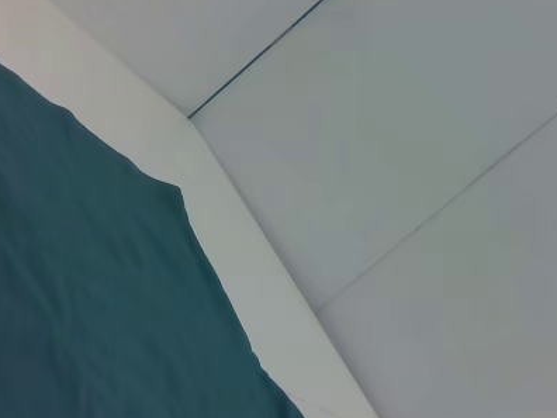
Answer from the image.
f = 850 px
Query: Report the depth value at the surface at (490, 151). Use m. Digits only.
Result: 1.008
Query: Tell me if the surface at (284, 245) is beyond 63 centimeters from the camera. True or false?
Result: true
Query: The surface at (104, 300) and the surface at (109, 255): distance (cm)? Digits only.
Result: 6.4
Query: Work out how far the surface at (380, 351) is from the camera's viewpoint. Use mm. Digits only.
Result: 986
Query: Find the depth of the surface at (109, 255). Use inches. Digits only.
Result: 23.6
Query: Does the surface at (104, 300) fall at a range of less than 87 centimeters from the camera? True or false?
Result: true
